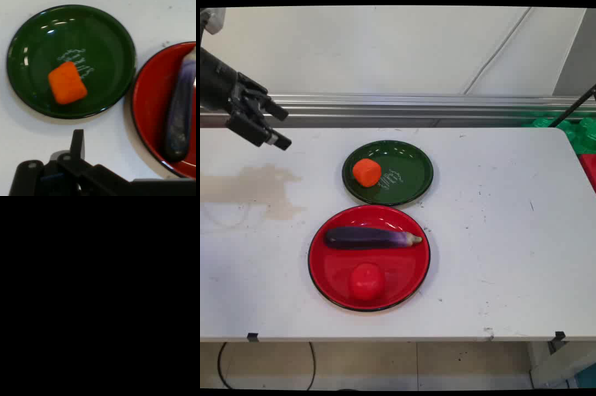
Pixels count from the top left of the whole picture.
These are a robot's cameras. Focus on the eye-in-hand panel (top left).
Query: Along whichever side is longest, how long is the eggplant near <181, 112>, in inches?
Result: approx. 7.3 in
Query: What's the grasp width for the orange block near <67, 83>, in inches?
Result: approx. 2.0 in
Query: Could you tell me how far apart the green plate near <97, 33> and the red plate near <146, 95> really are, in inches?
Result: approx. 6.0 in
Query: Can you estimate how far the orange block near <67, 83> is from the eggplant near <181, 112>, in inches?
Result: approx. 7.3 in
Query: How much distance separates the camera from the red plate near <146, 95>, in inches?
Result: approx. 18.2 in
